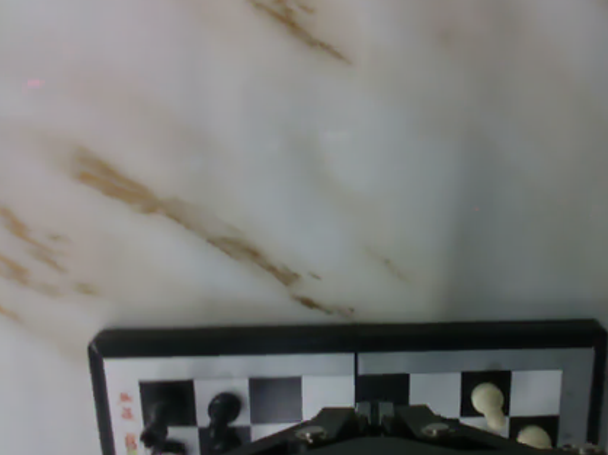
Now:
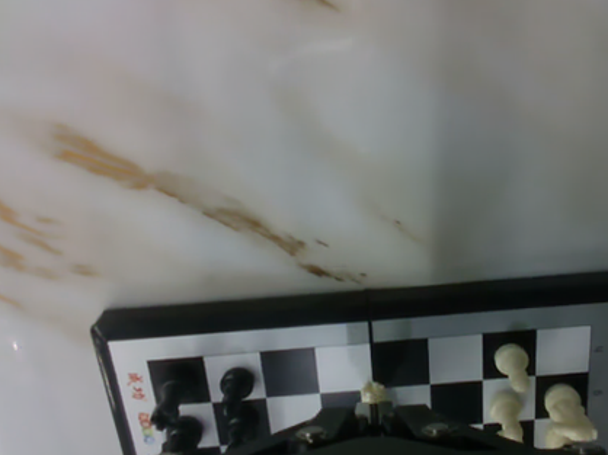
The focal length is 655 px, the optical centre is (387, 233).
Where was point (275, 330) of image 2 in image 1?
[264, 358]
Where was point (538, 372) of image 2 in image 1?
[512, 413]
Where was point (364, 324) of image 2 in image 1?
[350, 356]
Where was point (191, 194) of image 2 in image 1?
[197, 222]
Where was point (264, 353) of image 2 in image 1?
[252, 380]
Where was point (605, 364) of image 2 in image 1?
[575, 408]
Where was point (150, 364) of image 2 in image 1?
[142, 384]
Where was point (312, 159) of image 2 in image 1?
[313, 197]
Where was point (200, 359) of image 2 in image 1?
[190, 382]
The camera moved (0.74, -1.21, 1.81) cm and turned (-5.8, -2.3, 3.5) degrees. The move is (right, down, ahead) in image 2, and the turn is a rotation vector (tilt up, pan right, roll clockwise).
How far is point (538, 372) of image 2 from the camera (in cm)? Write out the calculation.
In image 1: (512, 413)
Lens distortion: small
Corrected for the turn = (512, 413) rotated by (5.8, 2.3, -3.5) degrees = (545, 336)
Shift in y = 336 - 372 = -36 px
Pixels from centre = 336 - 233 = 103 px
Depth = (focal length × move down - pixels from centre × move ahead) / shift = (655 × (-1.21) - 103 × 1.81) / (-36) = (-792.55 - 186.43) / (-36) = -978.98 / (-36) = 27.2 cm
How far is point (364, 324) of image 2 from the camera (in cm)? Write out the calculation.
In image 1: (350, 356)
Lens distortion: small
Corrected for the turn = (350, 356) rotated by (5.8, 2.3, -3.5) degrees = (382, 290)
Shift in y = 290 - 324 = -34 px
Pixels from centre = 290 - 233 = 57 px
Depth = (focal length × move down - pixels from centre × move ahead) / shift = (655 × (-1.21) - 57 × 1.81) / (-34) = (-792.55 - 103.17) / (-34) = -895.72 / (-34) = 26.3 cm
